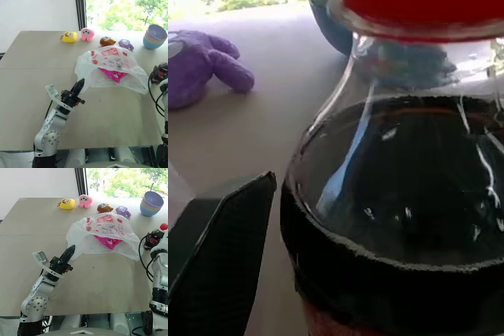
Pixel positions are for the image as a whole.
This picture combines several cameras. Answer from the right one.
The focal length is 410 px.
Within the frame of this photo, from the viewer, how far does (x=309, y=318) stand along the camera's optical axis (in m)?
0.092

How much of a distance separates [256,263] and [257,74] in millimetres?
365

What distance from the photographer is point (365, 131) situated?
0.256 feet

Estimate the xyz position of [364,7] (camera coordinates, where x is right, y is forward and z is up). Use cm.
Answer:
(0.4, 6.3, 2.5)

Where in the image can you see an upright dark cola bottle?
(427, 195)

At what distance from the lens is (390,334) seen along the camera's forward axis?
0.072 meters

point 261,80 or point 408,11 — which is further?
point 261,80

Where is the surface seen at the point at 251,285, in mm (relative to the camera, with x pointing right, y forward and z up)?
(-16, 84, -23)

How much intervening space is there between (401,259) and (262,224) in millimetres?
35

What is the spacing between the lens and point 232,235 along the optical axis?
0.252 ft

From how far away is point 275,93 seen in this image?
0.394 metres

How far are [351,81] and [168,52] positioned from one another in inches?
13.24

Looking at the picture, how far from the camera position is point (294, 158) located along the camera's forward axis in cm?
8.9

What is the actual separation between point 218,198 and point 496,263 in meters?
0.050

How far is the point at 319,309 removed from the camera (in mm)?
81

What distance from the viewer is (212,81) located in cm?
42.2

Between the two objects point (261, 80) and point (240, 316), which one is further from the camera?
point (261, 80)

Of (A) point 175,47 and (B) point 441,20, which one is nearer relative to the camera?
(B) point 441,20
